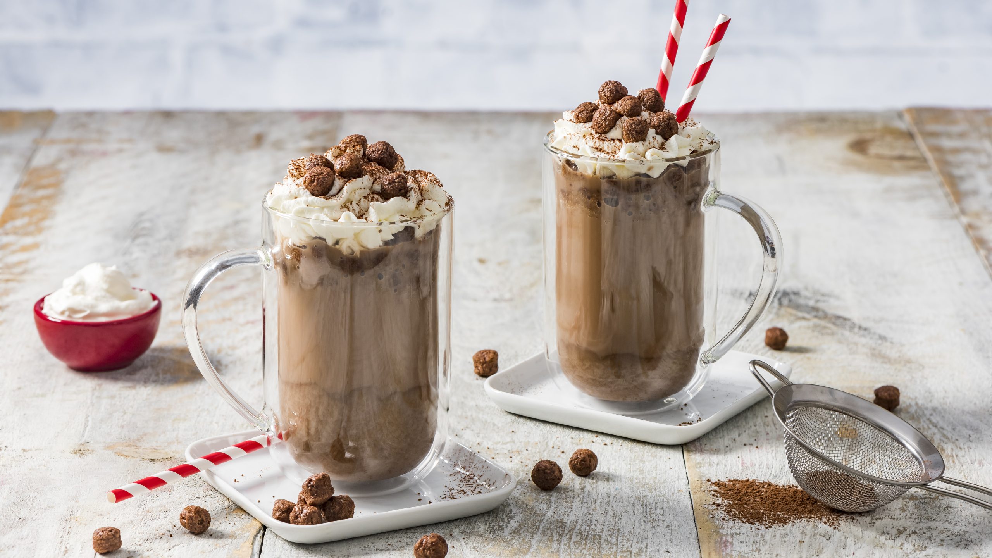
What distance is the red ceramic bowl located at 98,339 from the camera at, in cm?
About 86.5 cm.
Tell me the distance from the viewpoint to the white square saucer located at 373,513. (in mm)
Depth: 715 mm.
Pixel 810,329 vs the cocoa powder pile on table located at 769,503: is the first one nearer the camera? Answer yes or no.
no
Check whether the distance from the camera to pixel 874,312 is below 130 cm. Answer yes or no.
yes
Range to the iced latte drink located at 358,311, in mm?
Approximately 703 mm.
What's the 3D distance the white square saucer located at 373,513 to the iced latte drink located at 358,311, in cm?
Roughly 9.2 cm.
